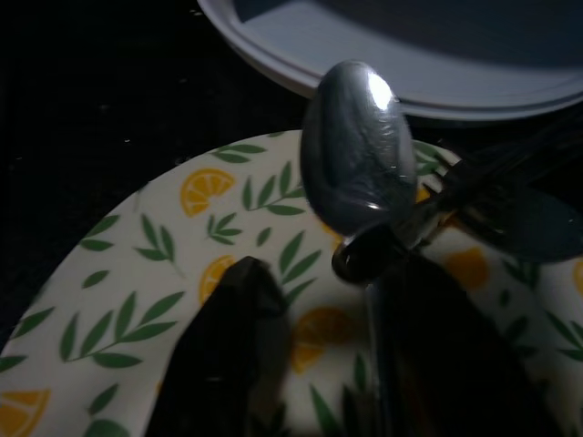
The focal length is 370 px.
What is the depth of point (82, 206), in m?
0.132
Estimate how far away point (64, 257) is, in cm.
12.2
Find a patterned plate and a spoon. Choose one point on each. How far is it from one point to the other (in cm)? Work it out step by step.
Patterned plate: at (86, 354), depth ≈ 10.5 cm
Spoon: at (357, 158), depth ≈ 10.7 cm
Offset in the image plane ≈ 9.6 cm
Depth offset = 10.7 − 10.5 = 0.2 cm
Distance = √(offset in the image plane² + depth offset²) = √(9.6² + 0.2²) = 9.6 cm
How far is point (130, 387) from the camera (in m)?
0.102
